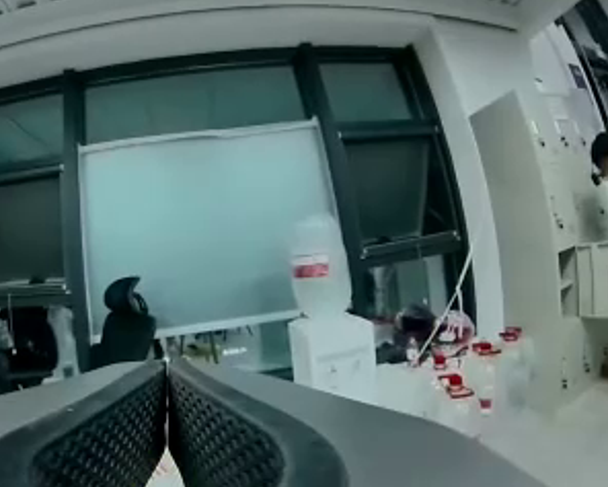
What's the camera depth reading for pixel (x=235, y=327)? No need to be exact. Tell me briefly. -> About 1.9 m.
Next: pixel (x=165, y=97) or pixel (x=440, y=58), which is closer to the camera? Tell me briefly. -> Pixel (x=165, y=97), I think.
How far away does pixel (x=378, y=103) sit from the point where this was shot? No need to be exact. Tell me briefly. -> 2.4 m from the camera.
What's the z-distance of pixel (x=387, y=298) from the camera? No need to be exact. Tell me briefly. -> About 2.5 m from the camera.
